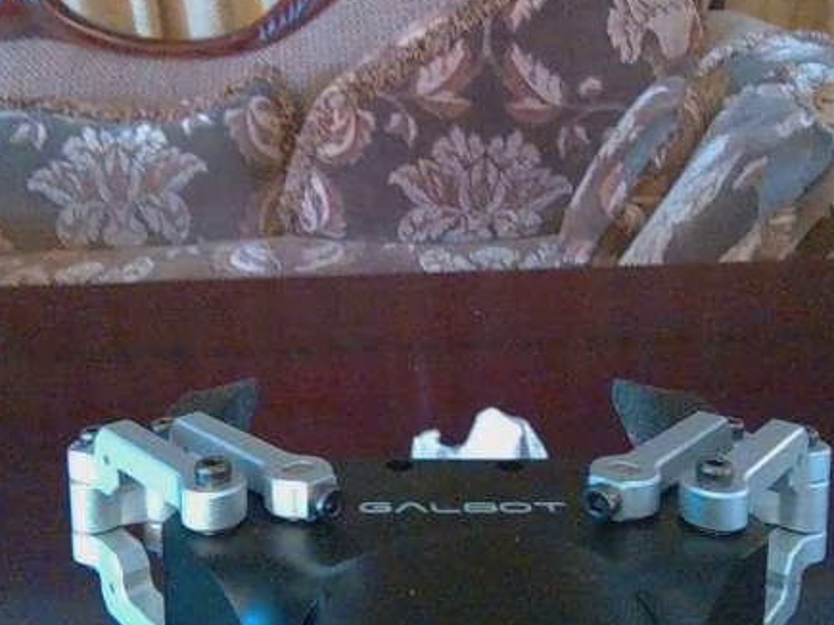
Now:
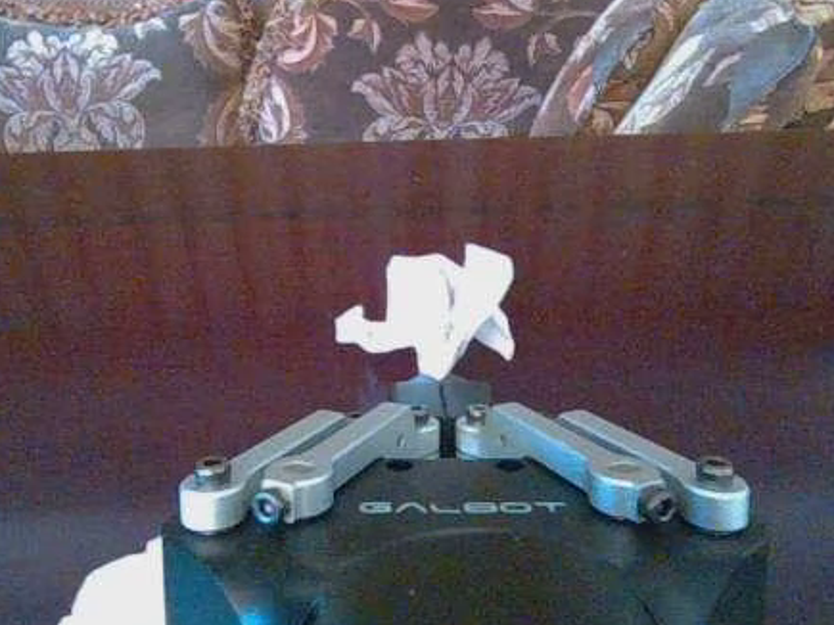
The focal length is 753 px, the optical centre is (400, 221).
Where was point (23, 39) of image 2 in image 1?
[78, 135]
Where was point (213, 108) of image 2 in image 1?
[256, 198]
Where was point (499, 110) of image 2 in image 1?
[532, 199]
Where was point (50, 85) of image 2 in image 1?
[102, 178]
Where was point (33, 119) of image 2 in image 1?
[85, 210]
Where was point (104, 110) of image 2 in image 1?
[152, 201]
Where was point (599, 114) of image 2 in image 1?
[630, 208]
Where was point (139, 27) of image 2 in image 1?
[186, 123]
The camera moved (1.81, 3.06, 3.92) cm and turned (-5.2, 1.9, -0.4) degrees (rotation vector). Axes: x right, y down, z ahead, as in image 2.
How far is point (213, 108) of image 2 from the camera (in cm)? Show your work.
In image 1: (256, 198)
Lens distortion: small
With the camera's turn undone = (256, 198) rotated by (5.2, -1.9, 0.4) degrees = (229, 128)
Shift in y = 128 − 108 = 20 px
Pixels from centre = 128 − 221 = -93 px
Depth = (focal length × move down − pixels from centre × move ahead) / shift = (753 × 3.06 − (-93) × 3.92) / 20 = (2304.18 − (-364.56)) / 20 = 2668.74 / 20 = 133.4 cm
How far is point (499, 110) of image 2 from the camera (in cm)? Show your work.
In image 1: (532, 199)
Lens distortion: small
With the camera's turn undone = (532, 199) rotated by (5.2, -1.9, 0.4) degrees = (508, 131)
Shift in y = 131 − 110 = 21 px
Pixels from centre = 131 − 221 = -90 px
Depth = (focal length × move down − pixels from centre × move ahead) / shift = (753 × 3.06 − (-90) × 3.92) / 21 = (2304.18 − (-352.8)) / 21 = 2656.98 / 21 = 126.5 cm
